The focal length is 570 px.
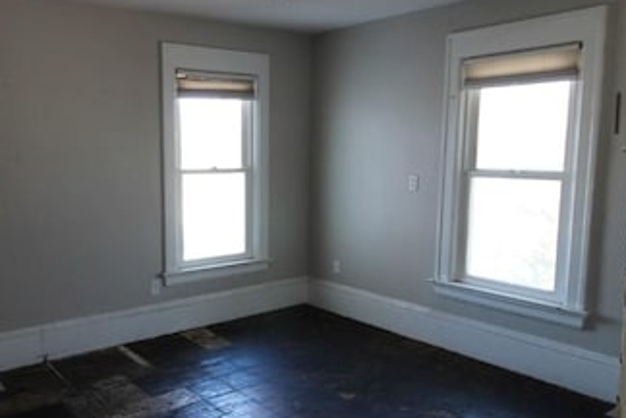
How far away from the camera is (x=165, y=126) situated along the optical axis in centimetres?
407

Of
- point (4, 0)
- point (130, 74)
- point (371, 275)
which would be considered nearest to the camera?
point (4, 0)

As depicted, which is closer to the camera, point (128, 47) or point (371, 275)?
point (128, 47)

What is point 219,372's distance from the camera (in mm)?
3607

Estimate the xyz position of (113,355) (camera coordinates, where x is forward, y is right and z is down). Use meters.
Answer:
(3.76, -1.39, 1.01)

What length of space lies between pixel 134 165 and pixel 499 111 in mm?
2451

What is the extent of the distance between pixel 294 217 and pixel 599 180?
93.7 inches

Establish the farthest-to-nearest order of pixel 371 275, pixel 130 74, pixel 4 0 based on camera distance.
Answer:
pixel 371 275 → pixel 130 74 → pixel 4 0

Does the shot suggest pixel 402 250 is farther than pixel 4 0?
Yes

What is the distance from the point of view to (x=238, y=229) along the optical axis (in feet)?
15.4

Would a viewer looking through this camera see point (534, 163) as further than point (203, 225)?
No

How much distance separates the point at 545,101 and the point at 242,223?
2340 mm

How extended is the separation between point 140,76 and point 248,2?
0.89m

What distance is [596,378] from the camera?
3.50m

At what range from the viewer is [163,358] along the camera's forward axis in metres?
3.76

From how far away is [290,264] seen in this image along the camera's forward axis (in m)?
5.07

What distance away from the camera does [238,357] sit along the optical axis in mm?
3884

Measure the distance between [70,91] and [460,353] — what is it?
3165 mm

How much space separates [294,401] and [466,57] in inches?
96.2

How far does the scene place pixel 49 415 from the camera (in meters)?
2.87

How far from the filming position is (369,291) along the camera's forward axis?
4.70 metres

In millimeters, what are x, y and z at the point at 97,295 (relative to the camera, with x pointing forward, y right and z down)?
(3839, -1522, 605)

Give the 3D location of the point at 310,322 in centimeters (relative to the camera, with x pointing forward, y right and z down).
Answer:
(470, -5, 93)
